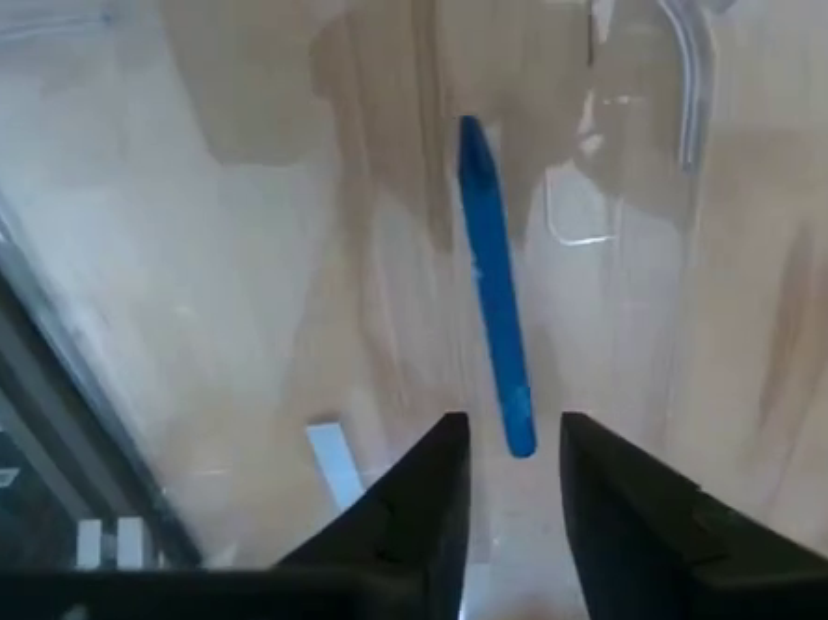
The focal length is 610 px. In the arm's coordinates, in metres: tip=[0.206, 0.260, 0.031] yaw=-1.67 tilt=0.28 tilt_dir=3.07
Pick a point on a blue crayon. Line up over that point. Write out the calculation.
Blue crayon: at (490, 280)
Spot straight below the gripper: (514, 320)
Offset right in the image: about -0.006 m
Offset up in the image: about 0.010 m
Image right, in the arm's axes = (cos(yaw), sin(yaw)) = (cos(-1.67), sin(-1.67)) = (-0.099, -0.995)
Image up, in the arm's axes = (-sin(yaw), cos(yaw)) = (0.995, -0.099)
Move = offset right * image right + offset up * image up = -0.006 * (-0.099, -0.995) + 0.010 * (0.995, -0.099) = (0.011, 0.005) m
New position = tip + move = (0.206, 0.260) + (0.011, 0.005) = (0.217, 0.265) m
Distance to move = sqrt(0.011^2 + 0.005^2) = 0.012 m
Lined up before moving (within 0.02 m)? 0.012 < 0.02, so yes
